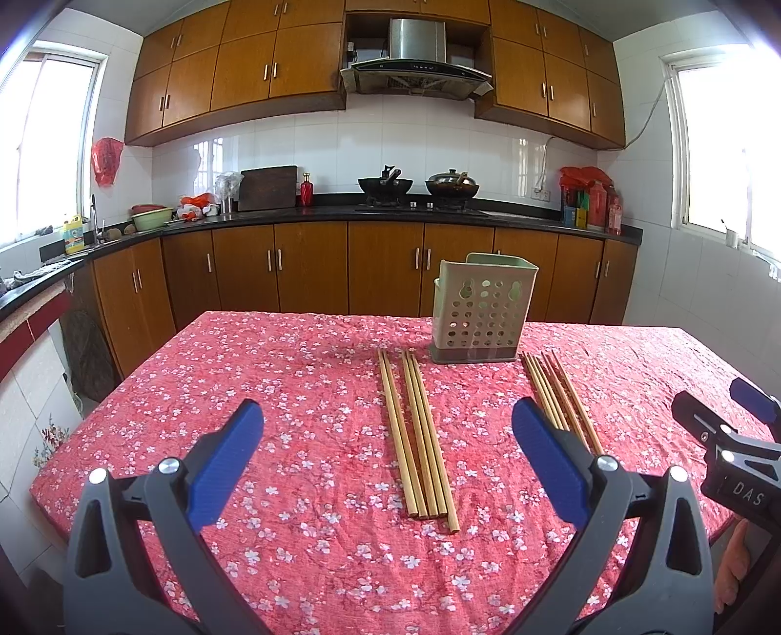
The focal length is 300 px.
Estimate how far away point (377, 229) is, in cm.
143.9
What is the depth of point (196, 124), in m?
1.401
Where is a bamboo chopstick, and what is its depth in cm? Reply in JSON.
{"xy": [454, 525], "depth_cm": 18.1}
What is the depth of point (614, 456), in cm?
22.8
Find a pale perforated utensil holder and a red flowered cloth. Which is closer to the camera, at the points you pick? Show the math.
Pale perforated utensil holder: pixel (483, 294), depth ≈ 37.4 cm
Red flowered cloth: pixel (316, 539), depth ≈ 17.2 cm
Comparison: 17.2 < 37.4
Closer: red flowered cloth
